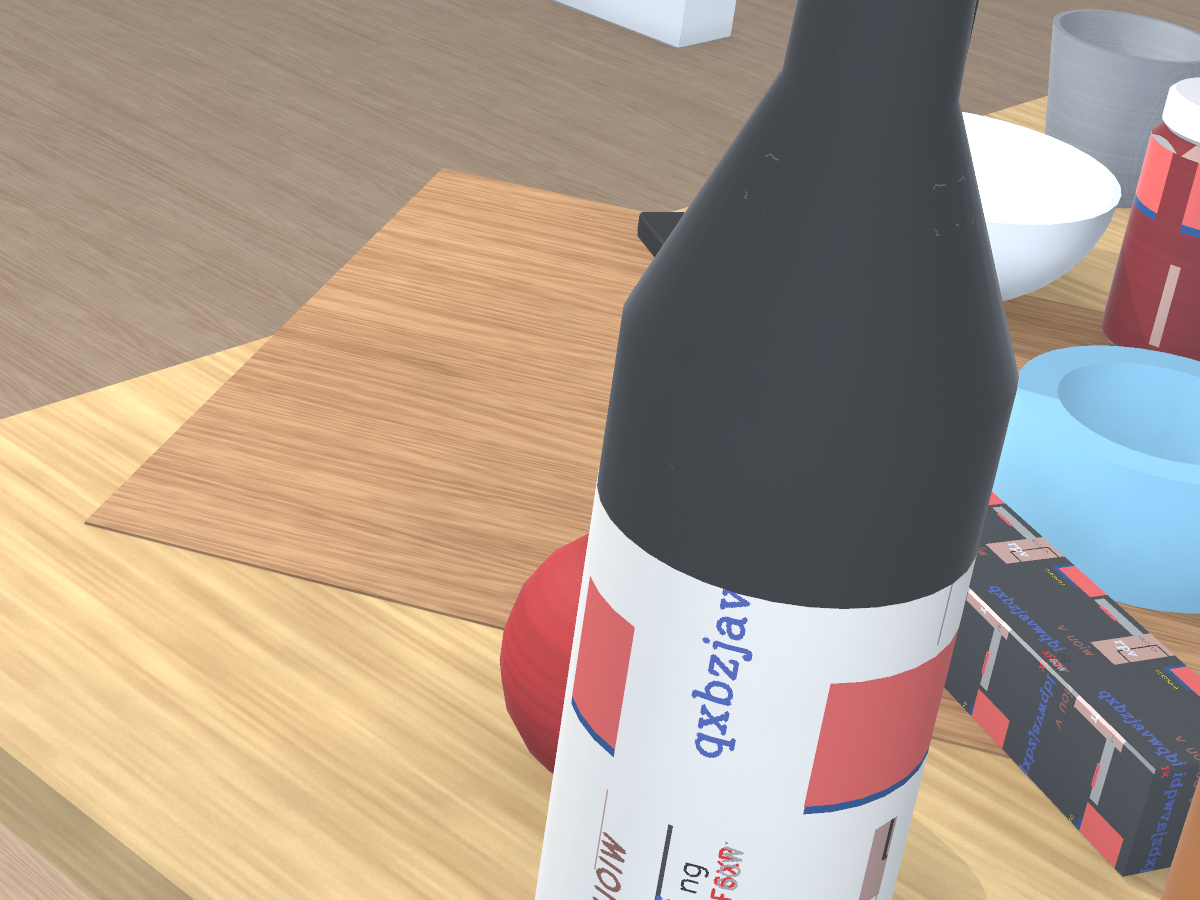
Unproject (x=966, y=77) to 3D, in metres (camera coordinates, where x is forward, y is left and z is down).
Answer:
(3.773, -0.646, -0.656)

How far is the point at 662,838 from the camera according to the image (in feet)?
1.38

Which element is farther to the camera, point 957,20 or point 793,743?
point 793,743

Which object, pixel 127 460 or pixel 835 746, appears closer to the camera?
pixel 835 746

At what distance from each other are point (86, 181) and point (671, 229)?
2050 mm

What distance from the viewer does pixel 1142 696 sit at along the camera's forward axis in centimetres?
59.1

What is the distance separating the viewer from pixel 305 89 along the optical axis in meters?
3.26

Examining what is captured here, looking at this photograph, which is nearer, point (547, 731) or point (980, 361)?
point (980, 361)

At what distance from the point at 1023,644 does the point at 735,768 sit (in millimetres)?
223

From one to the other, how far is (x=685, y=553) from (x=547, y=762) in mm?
181

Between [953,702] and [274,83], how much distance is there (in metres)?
2.77

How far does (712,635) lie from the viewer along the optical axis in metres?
0.40

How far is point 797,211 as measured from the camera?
1.222ft

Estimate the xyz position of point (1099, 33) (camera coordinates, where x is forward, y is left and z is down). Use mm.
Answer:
(1082, -252, -210)

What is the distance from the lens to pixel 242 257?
267.6cm

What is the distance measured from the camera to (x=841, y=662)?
397 mm

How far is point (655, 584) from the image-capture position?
400 mm
